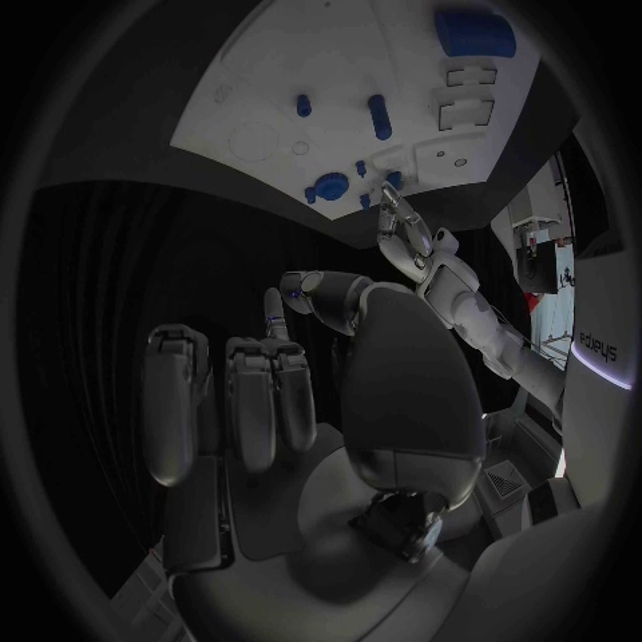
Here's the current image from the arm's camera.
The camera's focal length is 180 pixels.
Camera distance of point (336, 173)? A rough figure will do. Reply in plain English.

Depth: 259 mm.

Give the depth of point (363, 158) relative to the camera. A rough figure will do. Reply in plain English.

Close to 226 mm.

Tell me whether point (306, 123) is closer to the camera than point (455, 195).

Yes.

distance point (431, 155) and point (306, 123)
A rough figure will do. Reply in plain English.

They're about 195 mm apart.

